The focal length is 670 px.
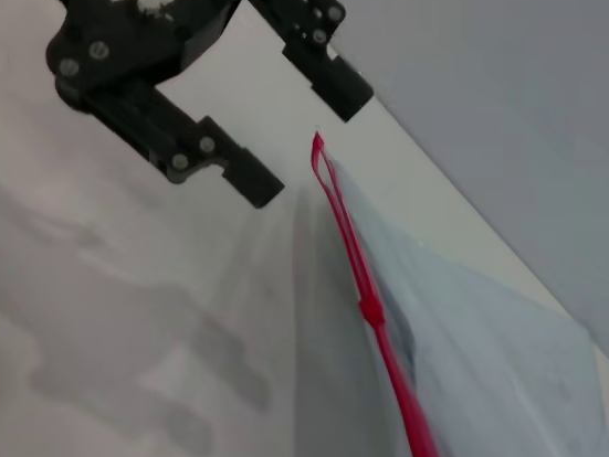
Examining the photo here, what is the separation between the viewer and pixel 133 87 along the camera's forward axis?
16.6 cm

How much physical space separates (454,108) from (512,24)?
7.4 cm

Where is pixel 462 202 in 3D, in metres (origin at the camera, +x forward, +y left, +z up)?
(0.507, -0.119, 0.020)

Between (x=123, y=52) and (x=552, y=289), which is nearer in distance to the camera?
(x=123, y=52)

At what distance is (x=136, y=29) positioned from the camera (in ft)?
0.524

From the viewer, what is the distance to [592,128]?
1.430ft

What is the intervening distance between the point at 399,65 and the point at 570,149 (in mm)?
161

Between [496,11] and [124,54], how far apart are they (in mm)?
377

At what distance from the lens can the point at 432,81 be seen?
52.5cm

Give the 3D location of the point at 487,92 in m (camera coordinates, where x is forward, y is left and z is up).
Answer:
(0.489, -0.133, 0.099)

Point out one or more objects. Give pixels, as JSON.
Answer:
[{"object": "zipper", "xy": [350, 254]}, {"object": "small slider", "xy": [371, 315]}]

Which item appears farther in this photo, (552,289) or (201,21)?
(552,289)

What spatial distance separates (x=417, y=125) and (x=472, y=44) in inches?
3.09

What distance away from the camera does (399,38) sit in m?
0.542

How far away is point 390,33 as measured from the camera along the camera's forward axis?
1.800 feet

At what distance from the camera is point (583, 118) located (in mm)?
440

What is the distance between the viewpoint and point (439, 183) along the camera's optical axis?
1.685ft
